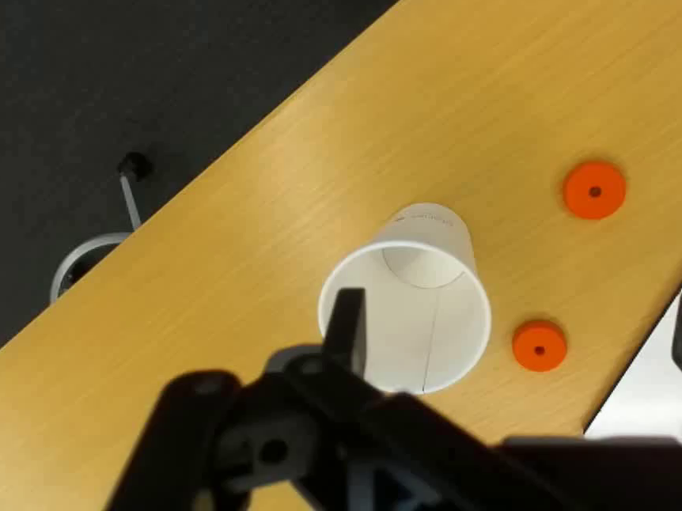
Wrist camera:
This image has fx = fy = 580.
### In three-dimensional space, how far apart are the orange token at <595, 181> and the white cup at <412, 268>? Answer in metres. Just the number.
0.133

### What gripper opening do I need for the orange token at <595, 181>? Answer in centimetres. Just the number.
3.7

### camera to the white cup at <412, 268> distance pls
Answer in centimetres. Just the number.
40.0

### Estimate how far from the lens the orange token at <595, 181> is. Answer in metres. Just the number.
0.355

